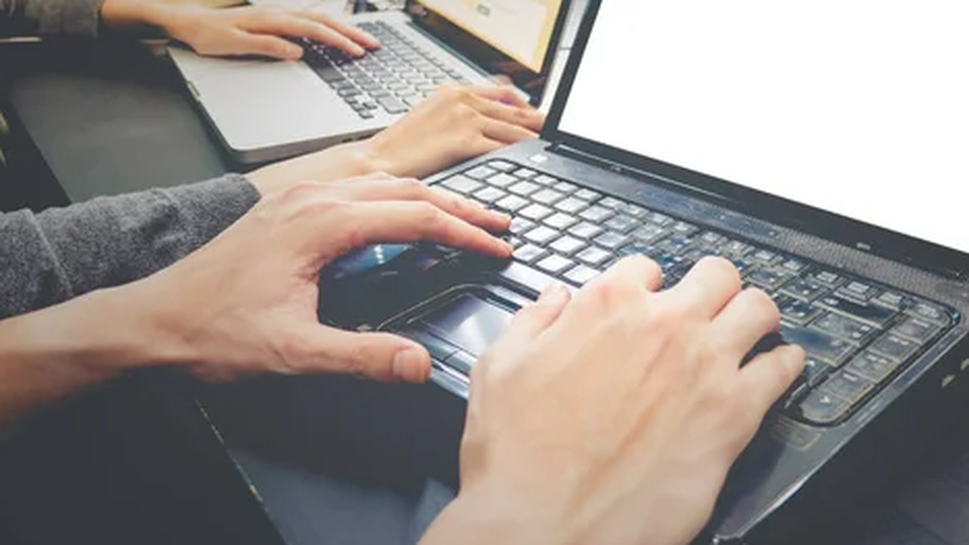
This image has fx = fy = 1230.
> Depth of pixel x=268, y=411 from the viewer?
23.0 inches
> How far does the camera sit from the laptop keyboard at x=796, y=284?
24.0 inches
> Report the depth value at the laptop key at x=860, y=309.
23.1 inches
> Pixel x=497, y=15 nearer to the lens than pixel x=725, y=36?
no
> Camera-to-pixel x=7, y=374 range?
24.5 inches
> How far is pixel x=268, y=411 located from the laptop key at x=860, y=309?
11.2 inches
